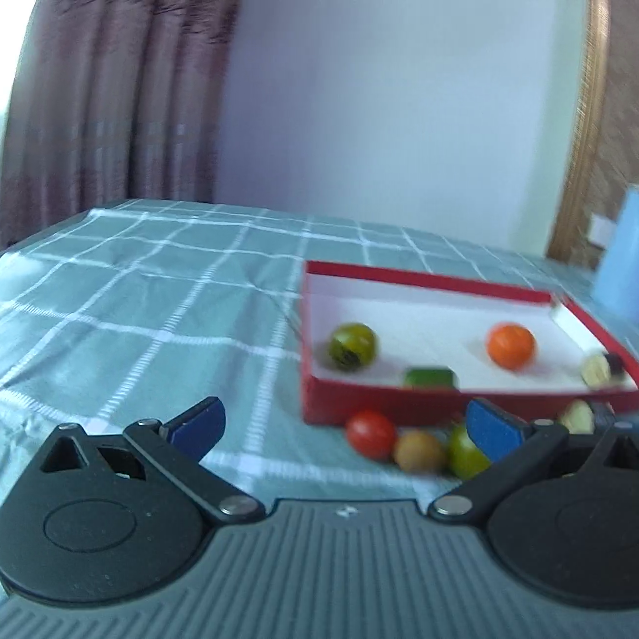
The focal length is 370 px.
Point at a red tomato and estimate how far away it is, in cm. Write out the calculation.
Position in the image: (371, 433)
Edges: (346, 426), (395, 442)
Apparent span = sqrt((395 - 346)^2 + (442 - 426)^2) = 52 px
Actual span ≈ 2.8 cm
Depth = focal length * actual span / apparent span = 370 * 2.8 / 52 = 19.9 cm
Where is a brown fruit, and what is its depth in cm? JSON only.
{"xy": [421, 453], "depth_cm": 17.4}
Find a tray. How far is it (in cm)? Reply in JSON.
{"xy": [426, 320], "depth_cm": 35.2}
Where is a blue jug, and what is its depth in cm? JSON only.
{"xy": [633, 271], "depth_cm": 49.0}
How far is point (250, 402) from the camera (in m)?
0.212
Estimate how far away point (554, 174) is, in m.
1.020
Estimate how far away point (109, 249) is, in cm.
38.0
